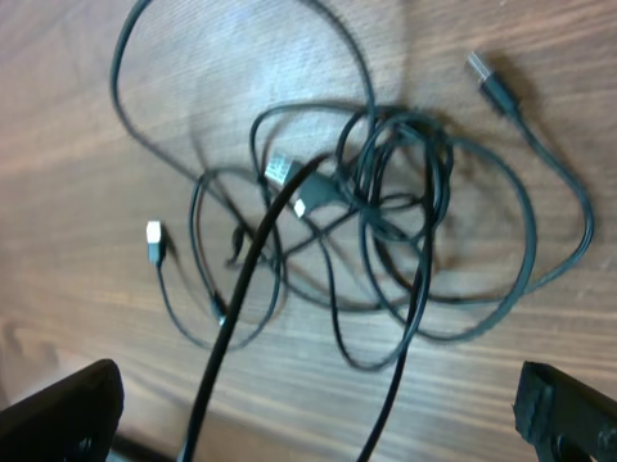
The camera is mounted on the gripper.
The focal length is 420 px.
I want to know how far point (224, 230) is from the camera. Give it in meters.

Approx. 0.304 m

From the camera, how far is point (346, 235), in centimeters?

Approx. 24.5 cm

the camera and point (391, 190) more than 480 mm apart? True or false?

False

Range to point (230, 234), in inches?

Approx. 11.9 in

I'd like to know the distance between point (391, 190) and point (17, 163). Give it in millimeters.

Approx. 430 mm

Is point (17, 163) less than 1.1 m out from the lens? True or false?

True

